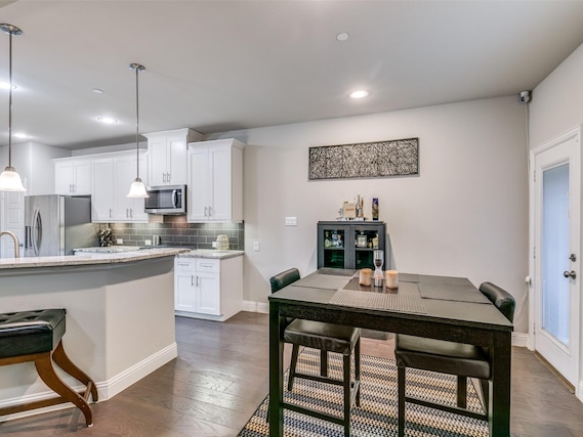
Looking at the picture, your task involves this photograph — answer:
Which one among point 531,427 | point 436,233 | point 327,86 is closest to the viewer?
point 531,427

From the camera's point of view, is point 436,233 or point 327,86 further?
point 436,233

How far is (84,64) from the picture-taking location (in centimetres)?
249

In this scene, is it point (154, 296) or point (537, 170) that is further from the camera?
point (537, 170)

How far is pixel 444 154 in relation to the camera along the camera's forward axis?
357cm

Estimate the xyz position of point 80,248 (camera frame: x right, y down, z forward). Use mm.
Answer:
(-3486, 488, 4719)

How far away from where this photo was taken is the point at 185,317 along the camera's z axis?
4.06 meters

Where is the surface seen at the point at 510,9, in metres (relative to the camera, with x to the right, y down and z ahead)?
(1.39, -1.33, 1.96)

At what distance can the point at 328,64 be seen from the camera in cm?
261

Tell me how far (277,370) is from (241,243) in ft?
8.98

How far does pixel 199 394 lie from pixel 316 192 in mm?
2684

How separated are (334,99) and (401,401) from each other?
2.90 m

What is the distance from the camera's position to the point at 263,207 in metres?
4.30

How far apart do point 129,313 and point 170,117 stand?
2584 mm

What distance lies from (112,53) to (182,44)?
626mm

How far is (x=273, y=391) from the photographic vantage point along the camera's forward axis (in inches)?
71.3

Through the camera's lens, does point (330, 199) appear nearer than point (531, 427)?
No

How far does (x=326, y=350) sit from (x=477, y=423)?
114 centimetres

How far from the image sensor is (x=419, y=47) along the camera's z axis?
93.2 inches

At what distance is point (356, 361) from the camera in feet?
7.50

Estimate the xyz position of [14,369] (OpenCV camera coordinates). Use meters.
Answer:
(-1.88, 1.03, 1.92)

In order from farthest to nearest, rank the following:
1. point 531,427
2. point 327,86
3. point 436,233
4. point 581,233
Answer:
1. point 436,233
2. point 327,86
3. point 581,233
4. point 531,427

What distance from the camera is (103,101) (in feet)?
10.9
